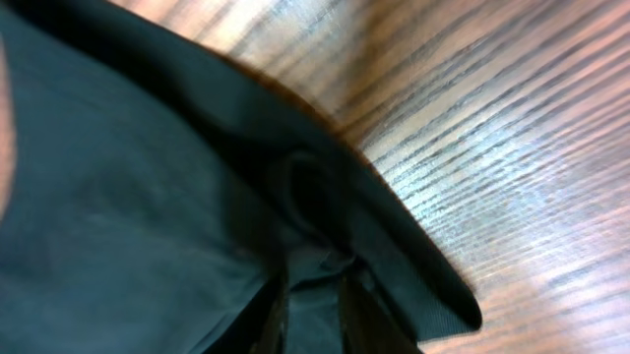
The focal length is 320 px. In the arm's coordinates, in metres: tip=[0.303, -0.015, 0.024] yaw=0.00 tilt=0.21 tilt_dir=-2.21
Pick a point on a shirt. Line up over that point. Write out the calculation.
Shirt: at (119, 198)
Spot straight below the gripper: (320, 238)
Offset right in the picture ≈ -0.077 m
Offset up in the picture ≈ 0.007 m
Picture right, in the arm's axes = (cos(yaw), sin(yaw)) = (cos(0.00), sin(0.00)) = (1.000, 0.000)
Picture up, in the arm's axes = (-sin(yaw), cos(yaw)) = (0.000, 1.000)
Move = offset right * picture right + offset up * picture up = -0.077 * (1.000, 0.000) + 0.007 * (0.000, 1.000) = (-0.077, 0.007) m
Goal = tip + move = (0.303, -0.015) + (-0.077, 0.007) = (0.226, -0.008) m
Distance to move = sqrt((-0.077)^2 + 0.007^2) = 0.077 m
Lined up to begin with (within 0.02 m)? 0.077 >= 0.02, so no
